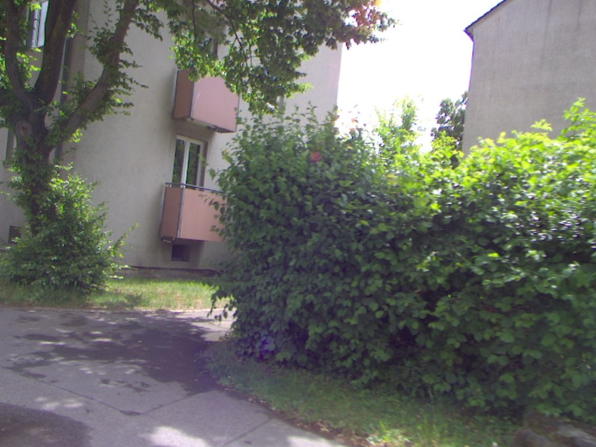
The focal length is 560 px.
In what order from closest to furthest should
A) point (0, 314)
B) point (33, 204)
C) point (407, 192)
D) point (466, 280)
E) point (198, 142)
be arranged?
point (466, 280), point (407, 192), point (0, 314), point (33, 204), point (198, 142)

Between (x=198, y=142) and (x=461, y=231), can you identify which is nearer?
(x=461, y=231)

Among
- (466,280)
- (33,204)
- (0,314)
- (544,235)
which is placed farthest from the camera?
(33,204)

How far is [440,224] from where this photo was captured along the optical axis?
5.40 metres

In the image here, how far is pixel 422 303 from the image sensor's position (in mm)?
5030

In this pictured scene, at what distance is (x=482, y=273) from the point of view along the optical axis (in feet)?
15.7

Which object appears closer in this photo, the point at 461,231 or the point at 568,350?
the point at 568,350

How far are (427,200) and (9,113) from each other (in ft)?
21.4

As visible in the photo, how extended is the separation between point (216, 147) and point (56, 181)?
5.55 m

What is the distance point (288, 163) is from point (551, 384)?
303 centimetres

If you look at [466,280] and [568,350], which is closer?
[568,350]

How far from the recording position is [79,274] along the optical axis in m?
8.35

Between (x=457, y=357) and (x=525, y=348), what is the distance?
645 mm

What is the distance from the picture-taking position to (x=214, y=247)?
47.6ft

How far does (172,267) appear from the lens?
1341cm

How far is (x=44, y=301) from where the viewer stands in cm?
768

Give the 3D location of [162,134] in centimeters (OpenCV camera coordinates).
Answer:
(-315, -199, 1301)

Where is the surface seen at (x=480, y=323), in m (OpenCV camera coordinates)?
(1.55, 0.82, 4.74)

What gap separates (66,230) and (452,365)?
6.40m

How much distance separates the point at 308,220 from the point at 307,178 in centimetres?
41

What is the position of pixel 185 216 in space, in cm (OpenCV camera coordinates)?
(-257, -14, 1273)

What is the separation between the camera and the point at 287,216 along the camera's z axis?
17.4 ft

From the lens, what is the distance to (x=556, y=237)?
14.7ft
